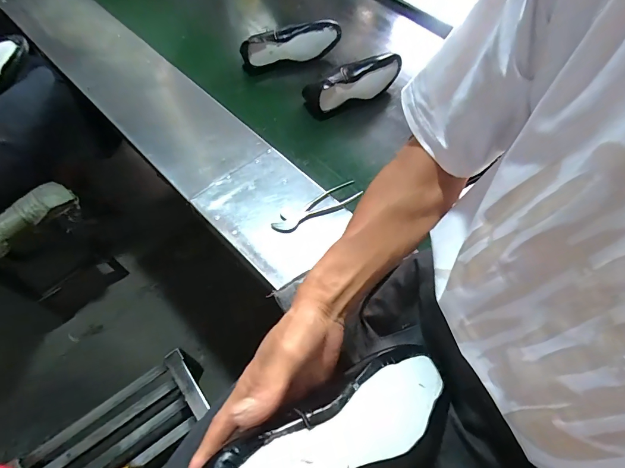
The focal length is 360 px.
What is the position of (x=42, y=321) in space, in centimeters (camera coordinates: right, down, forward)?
(-95.6, 31.0, 131.4)

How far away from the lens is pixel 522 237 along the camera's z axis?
0.846ft

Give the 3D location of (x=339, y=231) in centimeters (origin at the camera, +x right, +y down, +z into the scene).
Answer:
(5.5, -0.5, 70.5)

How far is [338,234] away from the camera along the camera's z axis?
70.3 centimetres

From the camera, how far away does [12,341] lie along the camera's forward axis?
1243mm

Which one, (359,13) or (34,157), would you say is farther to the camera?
(359,13)

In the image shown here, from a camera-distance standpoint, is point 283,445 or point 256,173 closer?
point 283,445

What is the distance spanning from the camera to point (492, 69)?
0.935 ft

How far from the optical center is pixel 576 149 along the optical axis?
0.731 ft

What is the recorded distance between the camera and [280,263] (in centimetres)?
66.1

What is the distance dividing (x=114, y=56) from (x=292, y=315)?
1.104 meters

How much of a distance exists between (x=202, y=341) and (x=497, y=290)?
1.173 m

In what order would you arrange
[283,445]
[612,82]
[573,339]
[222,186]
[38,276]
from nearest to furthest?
1. [612,82]
2. [573,339]
3. [283,445]
4. [222,186]
5. [38,276]

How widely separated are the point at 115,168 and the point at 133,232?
26.8cm

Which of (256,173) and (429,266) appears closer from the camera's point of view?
(429,266)

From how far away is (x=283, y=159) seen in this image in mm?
800

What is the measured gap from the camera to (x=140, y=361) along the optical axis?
1315mm

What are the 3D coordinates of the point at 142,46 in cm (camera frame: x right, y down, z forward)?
(-49.2, -54.7, 106.4)

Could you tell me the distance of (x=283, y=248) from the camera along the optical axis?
26.59 inches

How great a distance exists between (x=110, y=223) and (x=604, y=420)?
4.724ft

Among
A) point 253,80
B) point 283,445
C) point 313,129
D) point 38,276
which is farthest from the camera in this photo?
point 38,276

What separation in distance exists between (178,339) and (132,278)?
0.293 meters

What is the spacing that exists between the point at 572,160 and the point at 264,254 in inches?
20.20
